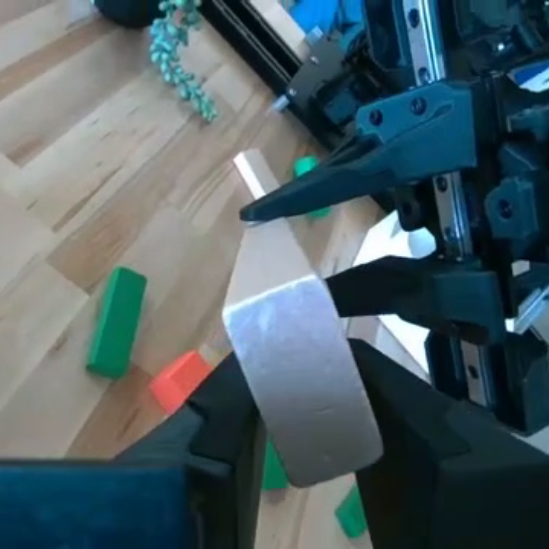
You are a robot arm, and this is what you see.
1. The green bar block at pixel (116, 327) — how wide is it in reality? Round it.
The true width of the green bar block at pixel (116, 327) is 3 centimetres.
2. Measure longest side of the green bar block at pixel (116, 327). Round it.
The estimated length of the green bar block at pixel (116, 327) is 8 centimetres.
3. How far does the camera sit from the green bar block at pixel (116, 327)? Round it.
From the viewpoint of this photo, the green bar block at pixel (116, 327) is 33 centimetres away.
